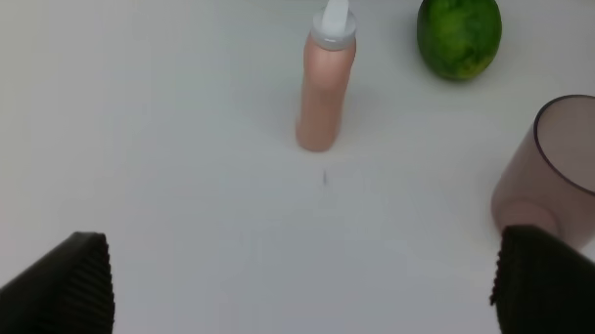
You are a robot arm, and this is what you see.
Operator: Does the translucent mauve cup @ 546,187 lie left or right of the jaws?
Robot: right
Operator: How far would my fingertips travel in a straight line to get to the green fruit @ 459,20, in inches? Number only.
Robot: 14.0
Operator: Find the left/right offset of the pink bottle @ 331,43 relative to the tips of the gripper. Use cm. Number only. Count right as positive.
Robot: +2.4
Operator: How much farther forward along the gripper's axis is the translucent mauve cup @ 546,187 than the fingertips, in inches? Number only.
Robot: 7.2
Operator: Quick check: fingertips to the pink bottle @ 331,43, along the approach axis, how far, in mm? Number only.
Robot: 234
